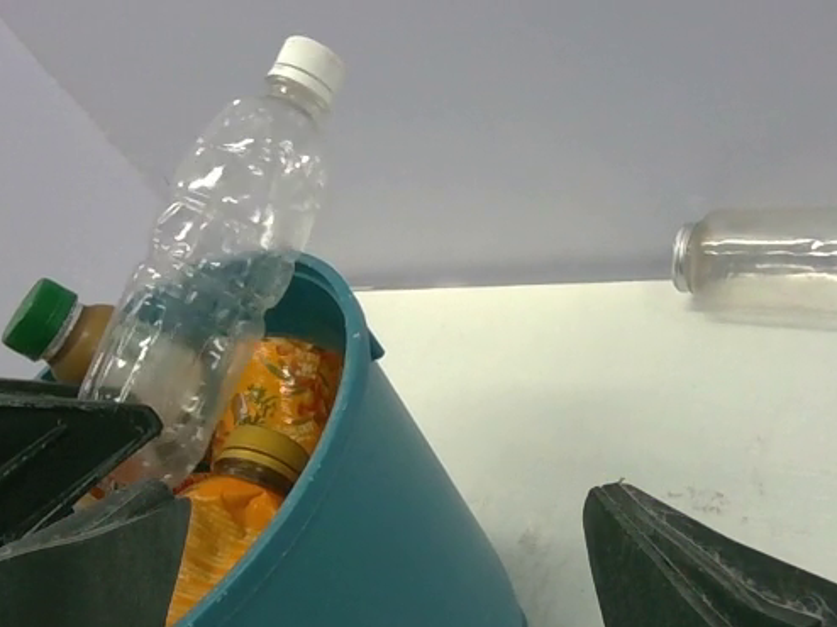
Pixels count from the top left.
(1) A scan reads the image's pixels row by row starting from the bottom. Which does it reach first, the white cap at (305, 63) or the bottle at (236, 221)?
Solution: the bottle
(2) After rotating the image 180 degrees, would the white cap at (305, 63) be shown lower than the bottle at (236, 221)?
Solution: yes
